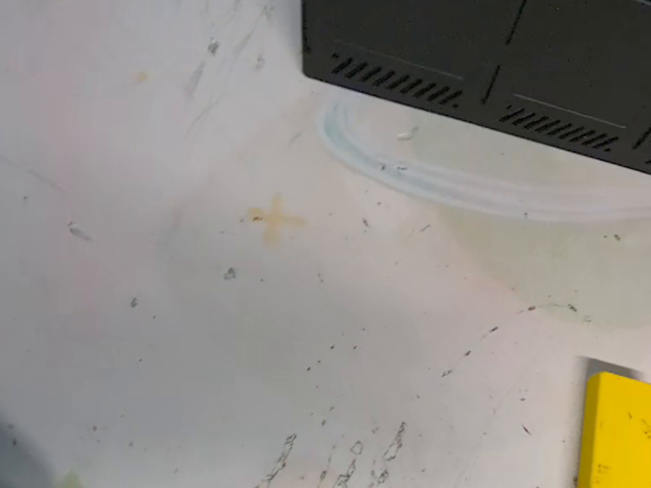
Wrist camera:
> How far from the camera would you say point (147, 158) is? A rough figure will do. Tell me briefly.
Close to 28 cm.
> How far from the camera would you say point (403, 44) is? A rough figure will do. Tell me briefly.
Close to 26 cm.
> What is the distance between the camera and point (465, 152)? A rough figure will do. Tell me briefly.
Close to 28 cm.
